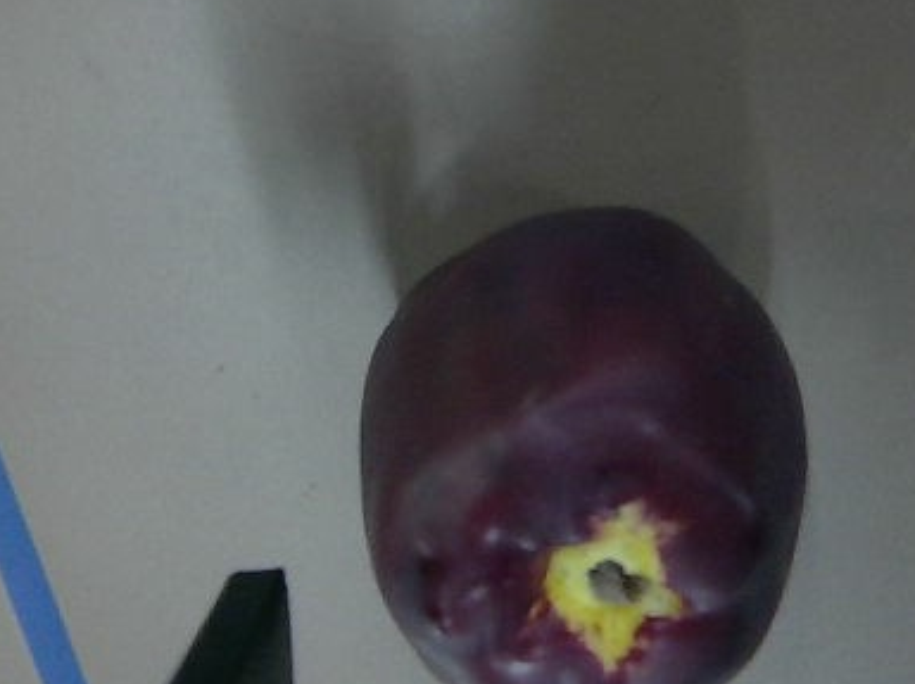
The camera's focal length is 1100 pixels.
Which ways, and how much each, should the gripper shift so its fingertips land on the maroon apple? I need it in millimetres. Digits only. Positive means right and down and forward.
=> [-6, -30, -23]
